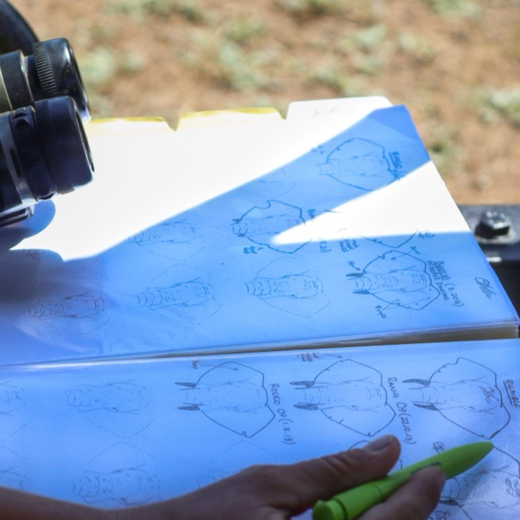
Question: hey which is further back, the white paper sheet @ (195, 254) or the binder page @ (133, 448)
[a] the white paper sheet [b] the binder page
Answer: a

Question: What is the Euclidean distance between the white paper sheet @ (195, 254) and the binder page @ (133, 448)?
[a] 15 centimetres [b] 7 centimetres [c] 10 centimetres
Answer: a

